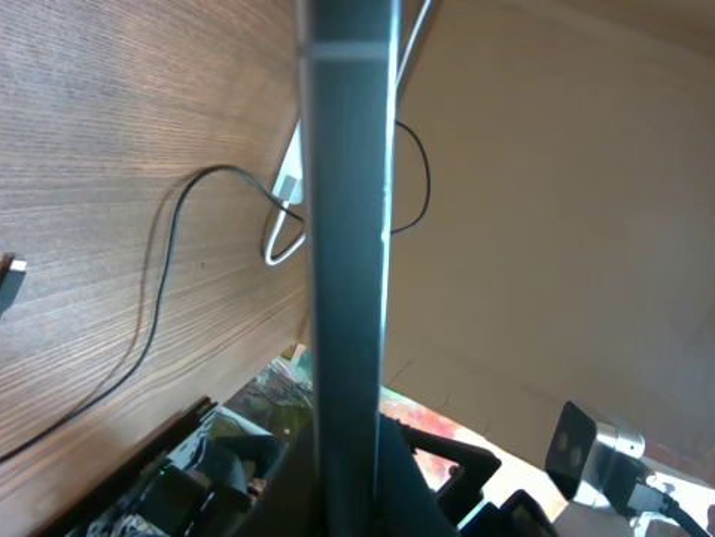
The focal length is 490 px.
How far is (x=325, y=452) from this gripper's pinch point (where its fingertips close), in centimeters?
3.2

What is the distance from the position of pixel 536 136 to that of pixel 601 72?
0.452 feet

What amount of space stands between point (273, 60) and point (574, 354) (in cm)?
77.1

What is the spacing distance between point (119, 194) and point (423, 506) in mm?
324

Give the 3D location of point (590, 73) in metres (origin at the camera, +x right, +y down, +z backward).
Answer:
(0.388, -0.324, -0.806)

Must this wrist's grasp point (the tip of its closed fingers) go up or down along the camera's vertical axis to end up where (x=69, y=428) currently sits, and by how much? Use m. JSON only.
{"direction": "down", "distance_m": 0.101}

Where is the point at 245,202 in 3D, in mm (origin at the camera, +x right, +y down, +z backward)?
(-118, -69, -504)

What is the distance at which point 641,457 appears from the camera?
22.2 cm

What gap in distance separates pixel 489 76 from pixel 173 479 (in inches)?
31.06

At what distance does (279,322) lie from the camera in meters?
0.850

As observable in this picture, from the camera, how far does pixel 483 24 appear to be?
0.835 m

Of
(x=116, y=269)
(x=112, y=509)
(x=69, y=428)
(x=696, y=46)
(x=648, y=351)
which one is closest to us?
(x=116, y=269)

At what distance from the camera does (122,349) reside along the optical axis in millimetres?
420

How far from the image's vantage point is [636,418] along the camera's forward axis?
2.978 feet

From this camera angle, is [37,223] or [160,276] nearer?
[37,223]

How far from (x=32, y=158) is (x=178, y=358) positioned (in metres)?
0.326

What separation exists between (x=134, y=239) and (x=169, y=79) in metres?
0.121

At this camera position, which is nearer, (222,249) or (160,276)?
(160,276)

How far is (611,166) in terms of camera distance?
82.8 centimetres

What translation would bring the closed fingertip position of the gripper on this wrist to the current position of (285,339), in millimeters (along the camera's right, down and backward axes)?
(-140, 105, -851)

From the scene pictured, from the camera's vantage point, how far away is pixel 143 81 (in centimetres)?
29.6

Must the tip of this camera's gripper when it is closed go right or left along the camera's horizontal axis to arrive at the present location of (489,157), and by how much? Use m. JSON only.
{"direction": "right", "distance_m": 0.241}

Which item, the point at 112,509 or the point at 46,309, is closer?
the point at 46,309

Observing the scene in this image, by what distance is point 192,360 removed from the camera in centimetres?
57.5

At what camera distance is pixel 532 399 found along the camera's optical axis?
95.7cm

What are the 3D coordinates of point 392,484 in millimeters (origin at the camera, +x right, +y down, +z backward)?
(5, 30, -66)

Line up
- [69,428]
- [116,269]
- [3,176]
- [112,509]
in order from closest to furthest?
[3,176] < [116,269] < [69,428] < [112,509]
